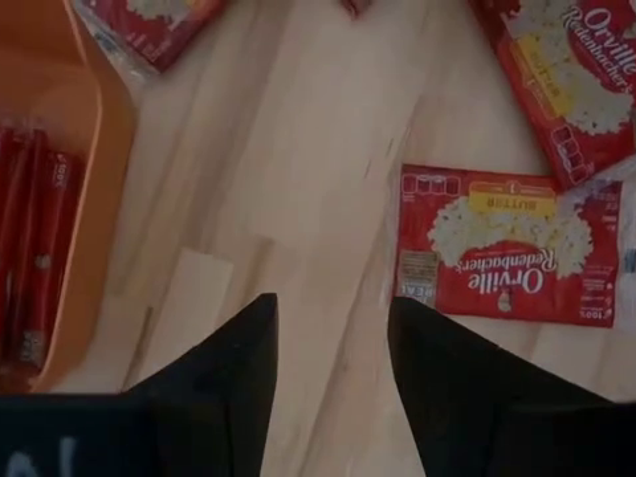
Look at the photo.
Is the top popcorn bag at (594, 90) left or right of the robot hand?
Right
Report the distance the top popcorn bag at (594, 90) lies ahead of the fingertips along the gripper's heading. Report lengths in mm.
224 millimetres
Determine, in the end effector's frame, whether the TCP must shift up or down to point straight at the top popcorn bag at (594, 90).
Up
